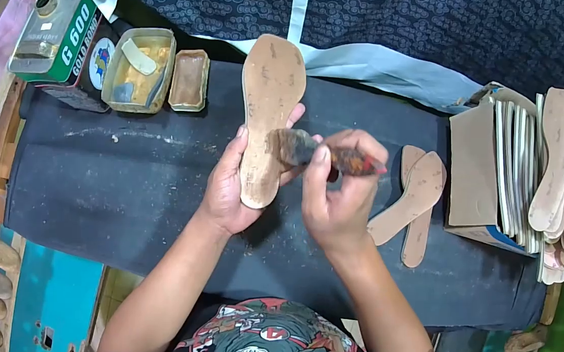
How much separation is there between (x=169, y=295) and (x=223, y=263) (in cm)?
21.5

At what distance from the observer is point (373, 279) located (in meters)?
0.329

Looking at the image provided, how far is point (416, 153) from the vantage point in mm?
622

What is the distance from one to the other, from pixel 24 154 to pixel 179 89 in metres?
0.396

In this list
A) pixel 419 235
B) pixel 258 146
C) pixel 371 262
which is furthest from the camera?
pixel 419 235

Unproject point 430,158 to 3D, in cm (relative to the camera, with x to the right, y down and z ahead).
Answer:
(31.8, -4.3, 61.5)

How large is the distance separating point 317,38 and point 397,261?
0.506 metres

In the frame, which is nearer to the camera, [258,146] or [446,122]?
[258,146]

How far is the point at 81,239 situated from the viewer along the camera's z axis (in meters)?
0.522

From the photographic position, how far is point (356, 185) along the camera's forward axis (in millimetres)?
273

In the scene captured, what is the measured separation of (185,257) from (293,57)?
30.2 cm

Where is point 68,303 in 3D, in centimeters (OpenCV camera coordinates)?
(-63.4, 37.9, 72.3)

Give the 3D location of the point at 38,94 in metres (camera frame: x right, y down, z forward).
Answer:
(-0.546, -0.211, 0.547)

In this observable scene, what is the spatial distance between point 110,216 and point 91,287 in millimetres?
381

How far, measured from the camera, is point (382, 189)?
0.631 metres

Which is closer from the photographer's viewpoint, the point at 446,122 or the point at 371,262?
the point at 371,262

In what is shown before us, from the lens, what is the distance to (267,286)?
0.541 metres

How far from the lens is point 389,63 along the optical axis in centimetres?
80.3

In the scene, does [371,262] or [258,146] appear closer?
[371,262]

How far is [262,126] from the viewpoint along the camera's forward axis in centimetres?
37.2

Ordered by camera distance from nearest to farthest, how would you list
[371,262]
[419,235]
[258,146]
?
[371,262] → [258,146] → [419,235]

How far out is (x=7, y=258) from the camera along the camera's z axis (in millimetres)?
474

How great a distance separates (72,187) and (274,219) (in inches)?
16.44
